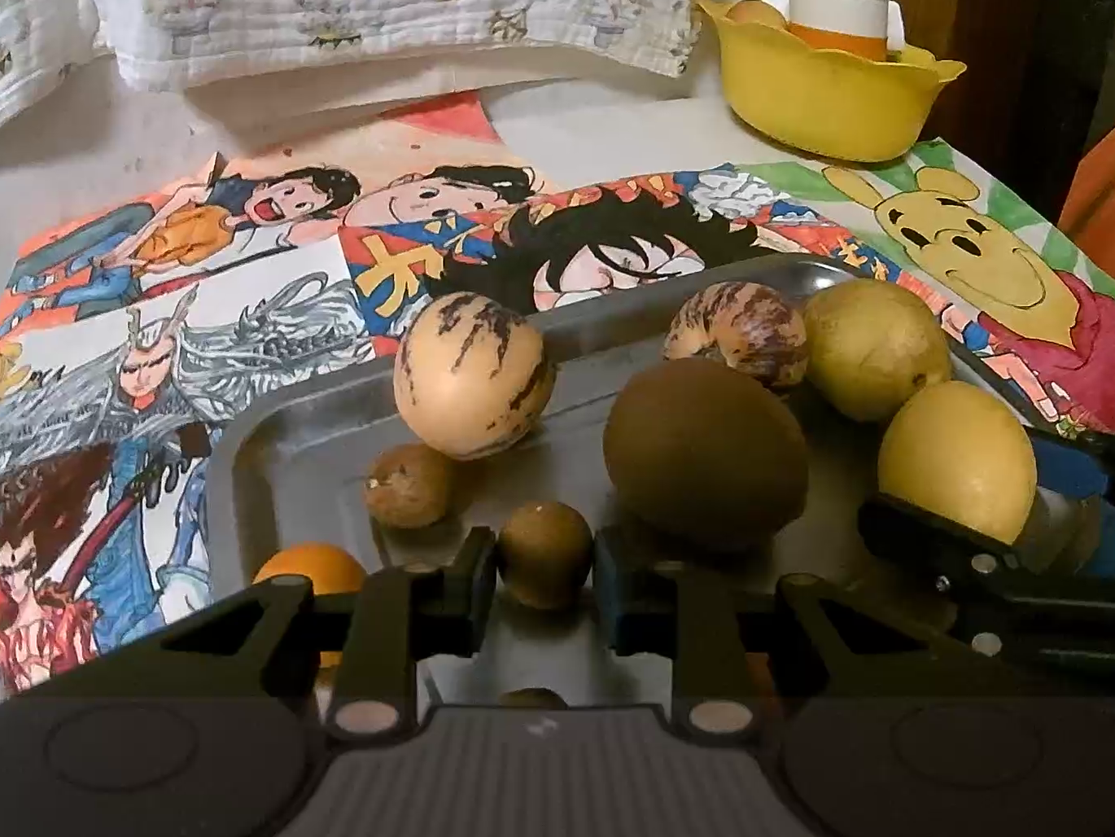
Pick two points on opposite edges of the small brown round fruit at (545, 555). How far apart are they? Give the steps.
Actual size ~ 3.1 cm
Endpoints: (545, 501), (545, 612)
Apparent size = 612 - 501 = 111 px
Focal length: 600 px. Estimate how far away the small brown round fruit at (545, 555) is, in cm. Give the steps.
Depth = focal length * actual size / apparent size = 600 * 3.1 / 111 = 16.8 cm
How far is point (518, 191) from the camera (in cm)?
35.5
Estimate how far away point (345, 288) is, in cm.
27.4
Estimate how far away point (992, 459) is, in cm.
13.3
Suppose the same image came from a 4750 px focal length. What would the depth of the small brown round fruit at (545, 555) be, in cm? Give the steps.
Depth = focal length * actual size / apparent size = 4750 * 3.1 / 111 = 132.7 cm
